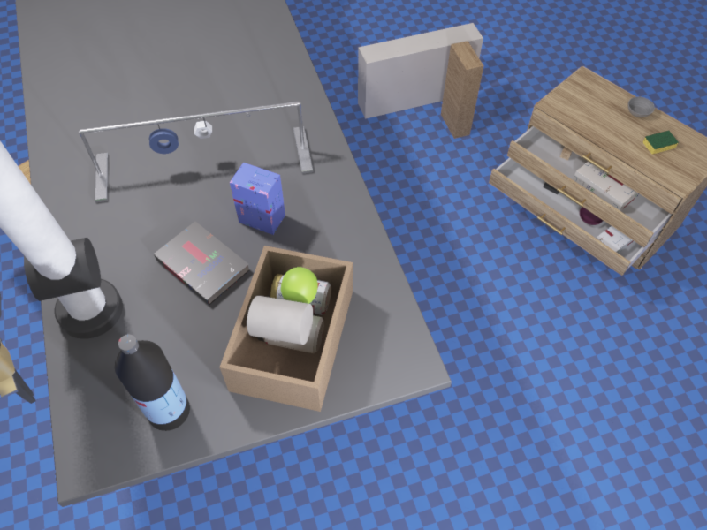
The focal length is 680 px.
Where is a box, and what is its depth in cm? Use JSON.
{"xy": [258, 198], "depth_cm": 155.7}
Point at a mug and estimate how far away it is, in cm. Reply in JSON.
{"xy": [280, 320], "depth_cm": 134.5}
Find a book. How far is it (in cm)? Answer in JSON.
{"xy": [201, 262], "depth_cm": 158.7}
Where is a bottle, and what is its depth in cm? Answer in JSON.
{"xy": [151, 382], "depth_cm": 120.8}
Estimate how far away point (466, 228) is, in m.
2.787
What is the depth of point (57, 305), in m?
1.512
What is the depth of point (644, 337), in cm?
251.2
